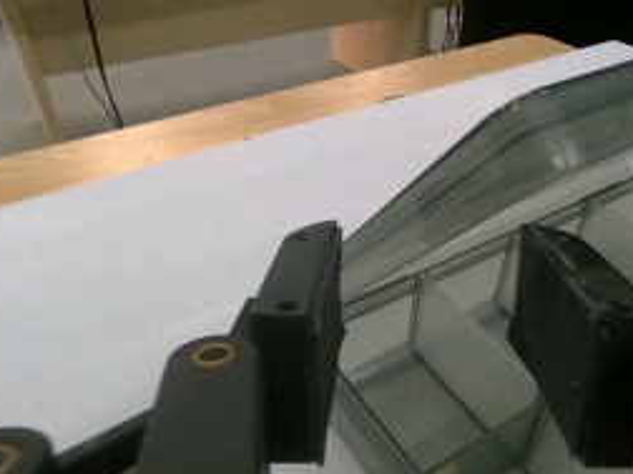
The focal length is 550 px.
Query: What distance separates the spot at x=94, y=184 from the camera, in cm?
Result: 33.6cm from the camera.
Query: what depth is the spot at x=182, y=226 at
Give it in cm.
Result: 30.1cm from the camera.
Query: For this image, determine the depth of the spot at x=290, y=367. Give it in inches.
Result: 2.9in.
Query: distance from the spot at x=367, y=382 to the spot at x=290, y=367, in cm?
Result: My estimate is 14.4cm.
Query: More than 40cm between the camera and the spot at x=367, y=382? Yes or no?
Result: No.
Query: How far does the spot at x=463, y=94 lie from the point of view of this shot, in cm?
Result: Maybe 43.2cm.
